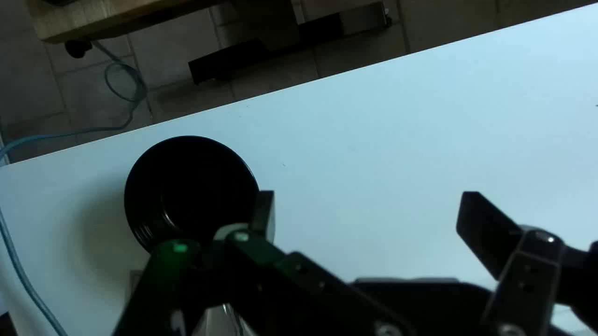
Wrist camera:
From the camera, how far is point (4, 110) (centimetres)? A rough figure will do. Roughly 129cm.
I need to know which of point (521, 289) and point (18, 120) is farther from the camera. Point (18, 120).
How much is the distance from point (12, 127) to point (521, 289) (centimetres)? A rough figure will do. Roughly 168cm.
How far away from the viewer does point (12, 273) sit (centimetres)? A rough figure will do. Roughly 53cm.
Work out how far point (12, 127) is from the camera's viewpoint. (Unit: centimetres) A rough figure will do. Roughly 130cm.
